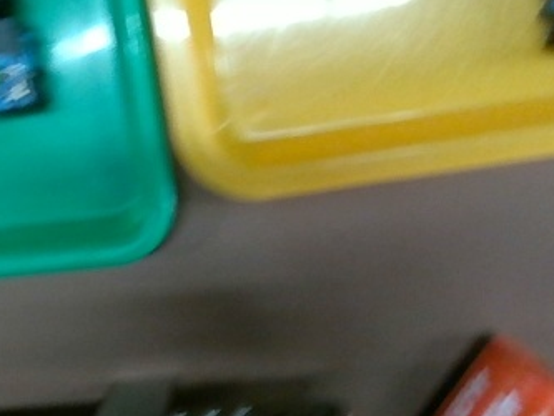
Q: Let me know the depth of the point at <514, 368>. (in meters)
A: 0.323 m
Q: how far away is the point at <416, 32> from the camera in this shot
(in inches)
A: 12.2 in
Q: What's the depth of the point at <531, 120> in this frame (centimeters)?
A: 30.6 cm
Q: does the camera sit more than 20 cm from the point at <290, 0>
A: Yes
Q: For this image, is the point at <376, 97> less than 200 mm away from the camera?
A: No
